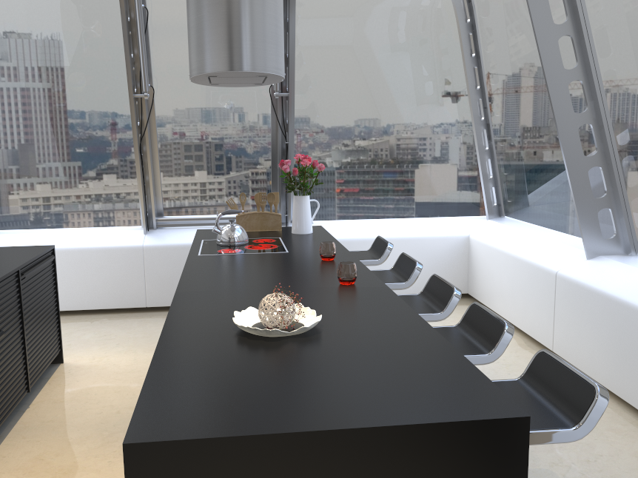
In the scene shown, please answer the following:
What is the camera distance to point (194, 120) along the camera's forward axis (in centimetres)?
603

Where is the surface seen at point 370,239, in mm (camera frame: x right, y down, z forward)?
(484, 4, 6188)

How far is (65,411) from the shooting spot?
3827 millimetres

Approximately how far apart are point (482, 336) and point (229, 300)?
1.10 m

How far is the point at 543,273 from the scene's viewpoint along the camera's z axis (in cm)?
475

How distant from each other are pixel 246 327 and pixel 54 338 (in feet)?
8.71

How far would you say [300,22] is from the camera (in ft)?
19.0

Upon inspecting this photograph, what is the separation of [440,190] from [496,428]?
5.15 meters

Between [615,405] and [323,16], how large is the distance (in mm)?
3906

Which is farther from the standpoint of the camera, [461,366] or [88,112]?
[88,112]

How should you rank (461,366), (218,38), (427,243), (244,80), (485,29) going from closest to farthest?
(461,366) < (218,38) < (244,80) < (485,29) < (427,243)

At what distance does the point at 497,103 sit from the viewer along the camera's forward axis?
605cm

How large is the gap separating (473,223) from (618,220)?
2.06 metres

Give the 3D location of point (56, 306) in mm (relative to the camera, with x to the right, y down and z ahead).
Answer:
(-1841, 475, 4569)

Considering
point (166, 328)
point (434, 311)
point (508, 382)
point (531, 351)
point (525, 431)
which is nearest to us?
point (525, 431)

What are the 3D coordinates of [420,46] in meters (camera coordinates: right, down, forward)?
(0.92, -1.76, 6.02)

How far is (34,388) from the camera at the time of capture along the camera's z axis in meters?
4.18

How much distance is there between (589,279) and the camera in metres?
4.21

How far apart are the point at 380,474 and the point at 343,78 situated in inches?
192

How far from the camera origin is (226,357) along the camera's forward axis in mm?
2142

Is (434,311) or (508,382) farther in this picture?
(434,311)

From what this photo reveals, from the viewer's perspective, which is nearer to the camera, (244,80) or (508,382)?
(508,382)

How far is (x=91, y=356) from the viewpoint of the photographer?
15.8 ft
